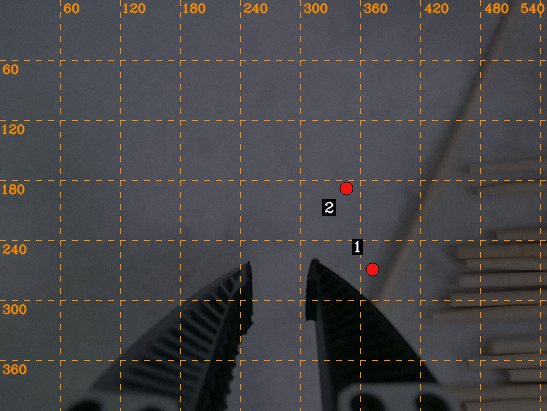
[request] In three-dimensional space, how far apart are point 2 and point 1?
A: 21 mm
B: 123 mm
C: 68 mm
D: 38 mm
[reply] D
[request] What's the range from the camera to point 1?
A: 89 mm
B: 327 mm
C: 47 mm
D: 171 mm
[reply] D
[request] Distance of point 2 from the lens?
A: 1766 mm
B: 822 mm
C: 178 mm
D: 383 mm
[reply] C
